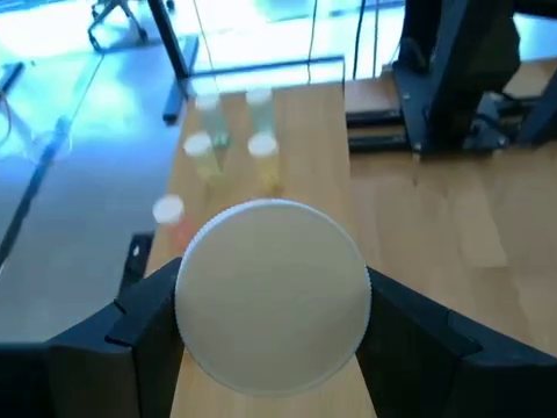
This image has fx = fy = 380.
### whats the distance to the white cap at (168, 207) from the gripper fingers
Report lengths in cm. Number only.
22.4

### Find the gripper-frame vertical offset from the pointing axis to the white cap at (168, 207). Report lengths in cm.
down by 5.0

